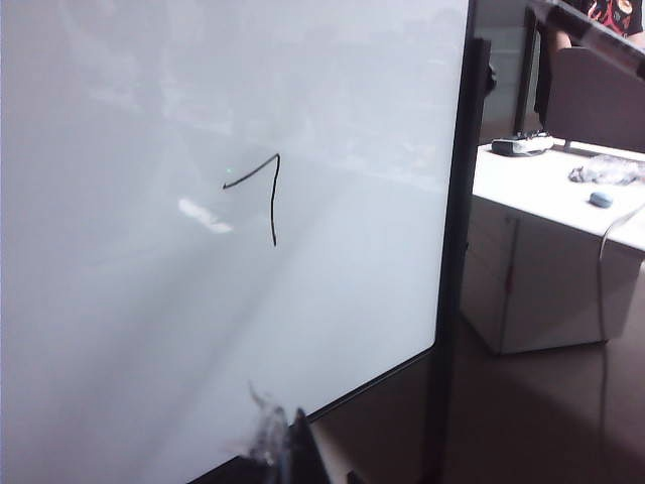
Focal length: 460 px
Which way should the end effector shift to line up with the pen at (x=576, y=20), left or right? right
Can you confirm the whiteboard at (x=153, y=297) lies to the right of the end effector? nope
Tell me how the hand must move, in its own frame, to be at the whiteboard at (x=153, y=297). 0.163 m left, 0.179 m down and 0.292 m forward
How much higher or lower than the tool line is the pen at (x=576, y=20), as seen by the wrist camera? 0.061 m up
